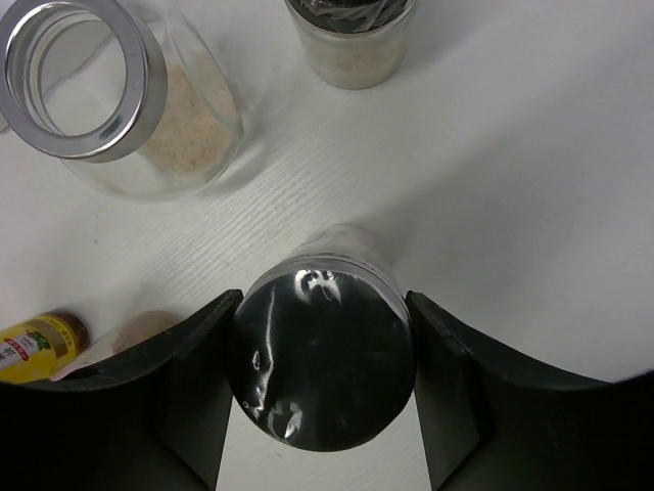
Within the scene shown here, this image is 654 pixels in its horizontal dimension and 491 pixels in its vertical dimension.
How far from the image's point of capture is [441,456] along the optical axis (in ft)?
0.329

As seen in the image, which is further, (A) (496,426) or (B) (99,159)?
(B) (99,159)

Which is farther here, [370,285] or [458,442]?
[370,285]

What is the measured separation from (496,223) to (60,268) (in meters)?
0.294

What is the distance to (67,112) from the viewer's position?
26.5 centimetres

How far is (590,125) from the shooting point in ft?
0.783

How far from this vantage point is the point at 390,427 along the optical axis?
271 mm

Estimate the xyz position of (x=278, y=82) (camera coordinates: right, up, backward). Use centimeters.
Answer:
(-2.8, 10.1, -25.2)

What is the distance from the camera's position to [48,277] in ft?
0.919

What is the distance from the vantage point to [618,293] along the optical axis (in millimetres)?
248

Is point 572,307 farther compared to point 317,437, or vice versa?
point 572,307

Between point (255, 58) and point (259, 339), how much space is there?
20.1 cm

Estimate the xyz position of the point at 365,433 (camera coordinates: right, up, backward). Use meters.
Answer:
(0.011, -0.052, -0.110)

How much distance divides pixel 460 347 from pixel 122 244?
0.249 meters

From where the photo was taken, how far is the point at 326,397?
0.360ft

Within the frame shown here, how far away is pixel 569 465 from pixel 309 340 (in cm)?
6.9

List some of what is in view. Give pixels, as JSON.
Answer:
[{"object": "mirror-bright round cap", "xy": [322, 373]}]

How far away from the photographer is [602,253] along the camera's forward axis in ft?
0.808
